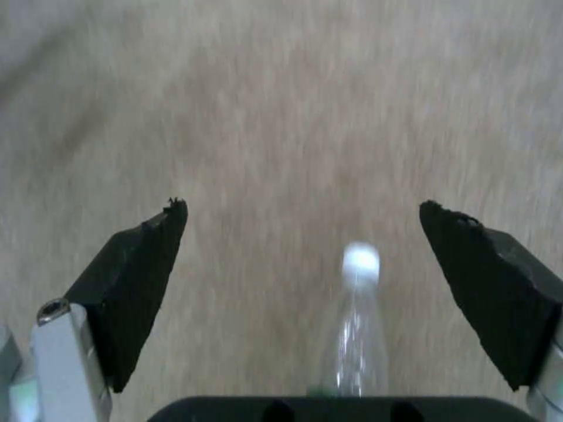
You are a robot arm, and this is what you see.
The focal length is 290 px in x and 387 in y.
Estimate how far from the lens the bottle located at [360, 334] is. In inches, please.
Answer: 10.0
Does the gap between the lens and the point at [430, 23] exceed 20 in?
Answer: No
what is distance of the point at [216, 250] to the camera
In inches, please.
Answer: 11.3
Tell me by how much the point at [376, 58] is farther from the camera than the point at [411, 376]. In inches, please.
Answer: 4.4
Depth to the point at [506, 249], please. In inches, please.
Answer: 3.4
